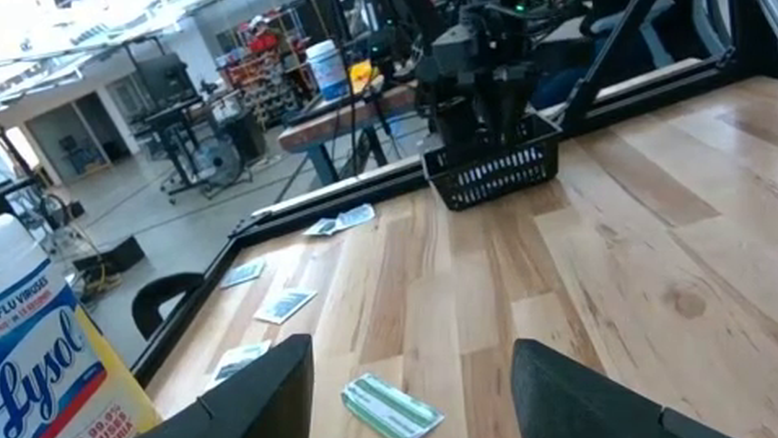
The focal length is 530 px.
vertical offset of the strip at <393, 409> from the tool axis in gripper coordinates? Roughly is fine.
Move 16 centimeters down.
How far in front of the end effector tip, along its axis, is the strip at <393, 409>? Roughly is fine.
22 centimeters ahead.
